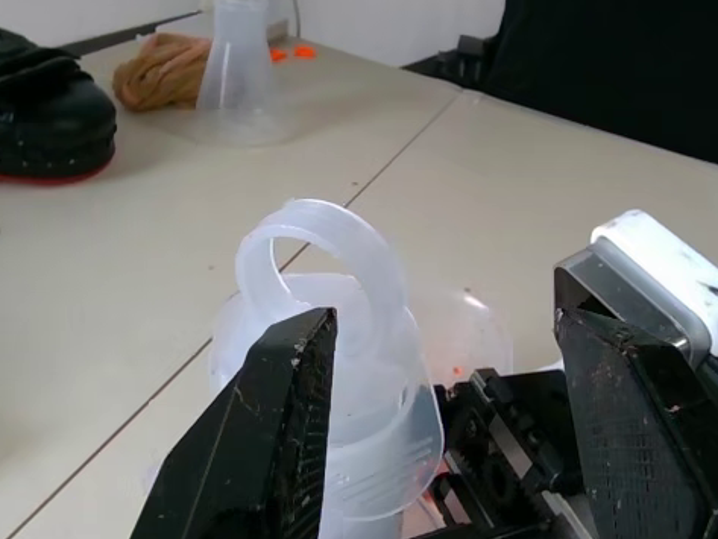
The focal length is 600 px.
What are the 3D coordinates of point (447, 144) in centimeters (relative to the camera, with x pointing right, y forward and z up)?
(9.8, 65.5, 13.7)

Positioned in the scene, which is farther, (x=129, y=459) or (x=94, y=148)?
(x=94, y=148)

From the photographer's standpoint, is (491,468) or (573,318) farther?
(491,468)

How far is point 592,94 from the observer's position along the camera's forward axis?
80.8 cm

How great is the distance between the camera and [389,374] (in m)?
0.133

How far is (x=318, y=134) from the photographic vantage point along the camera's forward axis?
2.028 ft

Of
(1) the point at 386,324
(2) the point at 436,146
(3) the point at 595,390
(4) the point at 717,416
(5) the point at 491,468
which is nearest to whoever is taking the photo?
(4) the point at 717,416

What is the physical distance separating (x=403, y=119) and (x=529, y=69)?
25.5 cm

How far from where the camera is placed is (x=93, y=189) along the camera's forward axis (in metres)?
0.482

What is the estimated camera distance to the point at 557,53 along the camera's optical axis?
2.640 ft

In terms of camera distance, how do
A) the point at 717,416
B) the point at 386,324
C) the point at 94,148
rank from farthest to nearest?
the point at 94,148 → the point at 386,324 → the point at 717,416

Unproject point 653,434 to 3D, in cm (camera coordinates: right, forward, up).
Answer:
(3.4, 6.6, -1.9)

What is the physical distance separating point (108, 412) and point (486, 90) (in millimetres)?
719

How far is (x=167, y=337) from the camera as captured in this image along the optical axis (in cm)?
36.5

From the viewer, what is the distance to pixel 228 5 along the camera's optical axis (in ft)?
1.729

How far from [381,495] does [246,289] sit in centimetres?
5.6

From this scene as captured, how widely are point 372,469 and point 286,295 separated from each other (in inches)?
1.70

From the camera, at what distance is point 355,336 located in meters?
0.131

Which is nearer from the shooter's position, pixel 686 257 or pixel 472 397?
pixel 686 257

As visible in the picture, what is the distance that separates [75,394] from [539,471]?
260 millimetres

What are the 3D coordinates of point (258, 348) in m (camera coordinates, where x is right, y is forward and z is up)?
(-0.013, 0.081, -0.011)

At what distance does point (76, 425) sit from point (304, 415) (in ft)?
0.907

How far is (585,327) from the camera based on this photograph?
0.093 metres
